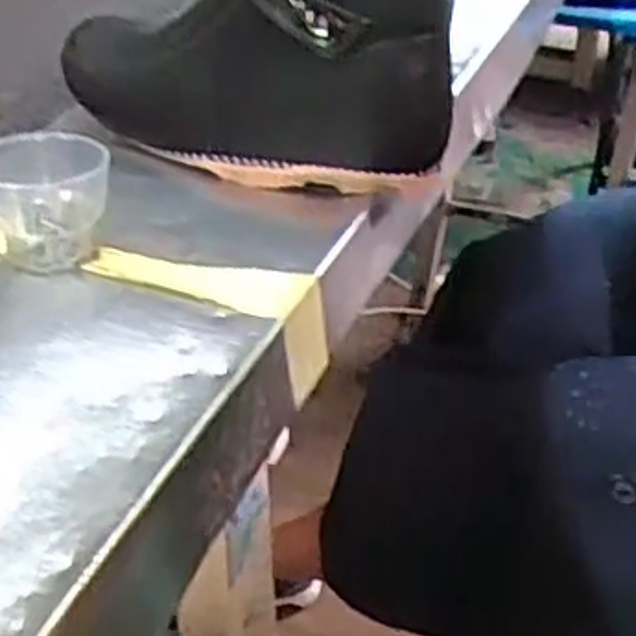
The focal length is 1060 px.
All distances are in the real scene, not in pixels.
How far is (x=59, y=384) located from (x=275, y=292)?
10.9 cm

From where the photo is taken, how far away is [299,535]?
96.5cm

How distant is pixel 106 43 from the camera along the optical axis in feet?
2.184

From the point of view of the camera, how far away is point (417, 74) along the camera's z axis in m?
0.571

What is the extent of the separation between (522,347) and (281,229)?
0.794ft

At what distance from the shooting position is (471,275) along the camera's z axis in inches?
30.87

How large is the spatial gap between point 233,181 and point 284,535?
44.6 cm

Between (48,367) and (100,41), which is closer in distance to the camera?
(48,367)

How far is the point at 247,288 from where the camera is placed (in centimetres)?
50.6

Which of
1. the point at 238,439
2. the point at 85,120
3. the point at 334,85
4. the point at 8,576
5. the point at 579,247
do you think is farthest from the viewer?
the point at 579,247

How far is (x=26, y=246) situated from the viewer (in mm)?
522

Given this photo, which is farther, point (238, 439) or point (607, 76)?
point (607, 76)

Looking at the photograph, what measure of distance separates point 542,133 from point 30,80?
1.390 m

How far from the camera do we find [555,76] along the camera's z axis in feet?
7.387

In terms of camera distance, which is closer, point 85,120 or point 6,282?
point 6,282

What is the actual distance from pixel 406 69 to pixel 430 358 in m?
0.281

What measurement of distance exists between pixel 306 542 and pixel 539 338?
32.5cm

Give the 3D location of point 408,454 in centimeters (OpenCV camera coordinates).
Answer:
(7.2, 10.9, 83.9)

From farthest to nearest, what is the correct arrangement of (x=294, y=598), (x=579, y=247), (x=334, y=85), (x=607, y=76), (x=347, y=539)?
(x=607, y=76)
(x=294, y=598)
(x=347, y=539)
(x=579, y=247)
(x=334, y=85)

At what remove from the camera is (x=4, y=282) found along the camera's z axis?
20.61 inches

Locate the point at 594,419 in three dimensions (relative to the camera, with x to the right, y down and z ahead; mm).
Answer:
(179, 65, 676)

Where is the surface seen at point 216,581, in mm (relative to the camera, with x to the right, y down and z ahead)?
(-77, 201, 803)

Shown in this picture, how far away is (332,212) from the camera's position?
595 mm
